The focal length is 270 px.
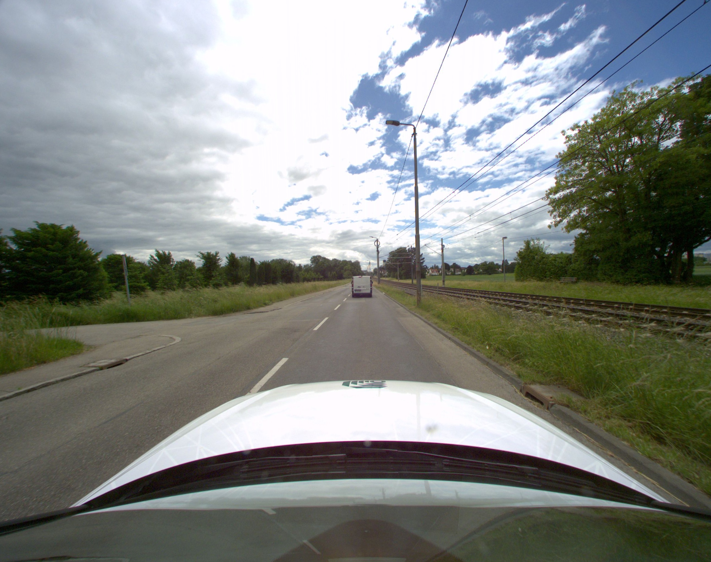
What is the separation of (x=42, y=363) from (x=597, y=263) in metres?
36.2

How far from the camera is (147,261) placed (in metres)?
24.8

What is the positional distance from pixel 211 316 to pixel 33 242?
28.5 ft

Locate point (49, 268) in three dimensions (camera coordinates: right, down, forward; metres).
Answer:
(-15.19, -0.54, 12.98)

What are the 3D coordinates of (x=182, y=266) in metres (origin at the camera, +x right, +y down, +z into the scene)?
(-21.19, -1.53, 31.57)

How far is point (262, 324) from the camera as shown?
33.6 ft

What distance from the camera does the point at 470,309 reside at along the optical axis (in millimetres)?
6410

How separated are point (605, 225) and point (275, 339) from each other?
1284 inches

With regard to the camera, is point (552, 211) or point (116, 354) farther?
point (552, 211)

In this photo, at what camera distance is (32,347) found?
574 cm

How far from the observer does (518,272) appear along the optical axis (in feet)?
118

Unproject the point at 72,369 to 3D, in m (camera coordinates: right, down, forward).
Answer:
(-5.69, 1.76, 5.26)

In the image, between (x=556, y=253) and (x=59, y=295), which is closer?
(x=59, y=295)

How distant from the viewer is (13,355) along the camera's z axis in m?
5.35

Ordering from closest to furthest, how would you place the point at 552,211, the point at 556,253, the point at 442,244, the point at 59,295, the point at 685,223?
the point at 59,295
the point at 685,223
the point at 552,211
the point at 556,253
the point at 442,244

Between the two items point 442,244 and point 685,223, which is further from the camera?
point 442,244

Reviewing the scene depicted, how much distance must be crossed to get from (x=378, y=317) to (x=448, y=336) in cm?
444

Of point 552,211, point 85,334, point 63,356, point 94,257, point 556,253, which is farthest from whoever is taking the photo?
point 556,253

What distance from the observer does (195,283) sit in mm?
22598

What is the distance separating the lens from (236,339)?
293 inches

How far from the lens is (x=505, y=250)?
106 ft

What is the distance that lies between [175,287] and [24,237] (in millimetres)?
8927

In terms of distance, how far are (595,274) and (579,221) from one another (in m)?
5.32
